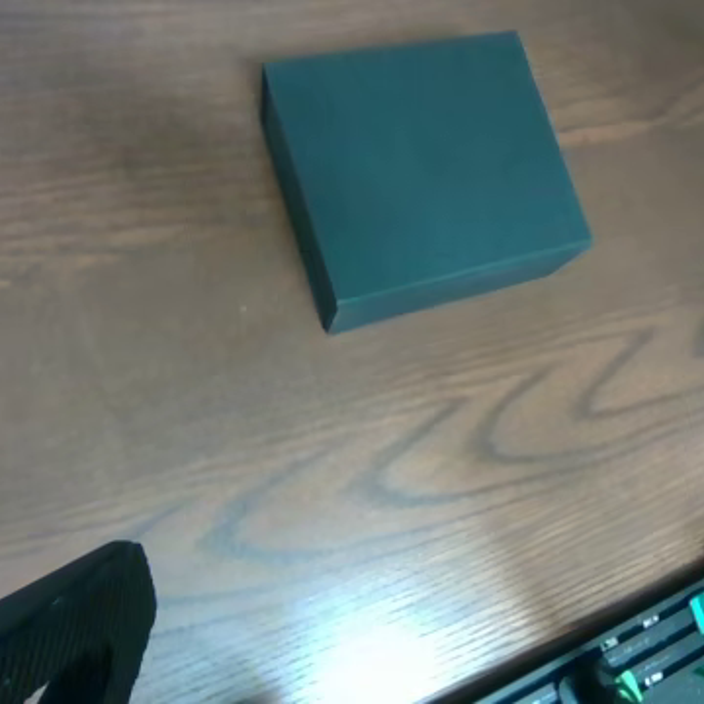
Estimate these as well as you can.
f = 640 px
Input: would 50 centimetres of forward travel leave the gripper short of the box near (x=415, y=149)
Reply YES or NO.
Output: NO
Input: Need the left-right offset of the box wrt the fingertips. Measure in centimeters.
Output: Left: 1.7 centimetres
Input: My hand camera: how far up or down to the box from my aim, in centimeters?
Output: Up: 0.3 centimetres
